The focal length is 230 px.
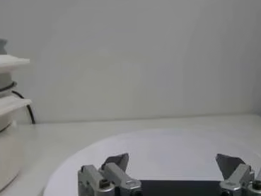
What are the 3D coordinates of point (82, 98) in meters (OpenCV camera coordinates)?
(-0.130, 0.000, 0.666)

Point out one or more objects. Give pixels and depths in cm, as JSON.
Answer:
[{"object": "white plate", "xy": [167, 142], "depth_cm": 45.0}]

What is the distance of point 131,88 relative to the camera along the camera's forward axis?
25.34 inches

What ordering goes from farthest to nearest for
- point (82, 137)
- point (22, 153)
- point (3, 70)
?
point (82, 137), point (22, 153), point (3, 70)

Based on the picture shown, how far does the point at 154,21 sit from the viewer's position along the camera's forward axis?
595mm

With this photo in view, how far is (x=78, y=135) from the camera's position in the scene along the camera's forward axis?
58.0 centimetres

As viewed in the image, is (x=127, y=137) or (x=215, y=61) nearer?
(x=127, y=137)

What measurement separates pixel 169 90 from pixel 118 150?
0.264 m

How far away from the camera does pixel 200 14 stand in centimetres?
57.6

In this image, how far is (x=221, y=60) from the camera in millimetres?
597

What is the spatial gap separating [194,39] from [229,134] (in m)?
0.258

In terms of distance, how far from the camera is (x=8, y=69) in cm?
33.7

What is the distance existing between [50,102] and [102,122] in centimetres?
15.7

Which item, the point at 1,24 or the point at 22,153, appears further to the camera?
the point at 1,24

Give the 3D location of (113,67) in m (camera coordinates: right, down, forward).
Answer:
(-0.043, -0.081, 0.635)

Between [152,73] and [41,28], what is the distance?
30.8 centimetres

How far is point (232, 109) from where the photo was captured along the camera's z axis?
0.626 metres

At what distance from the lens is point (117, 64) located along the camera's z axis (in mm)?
631
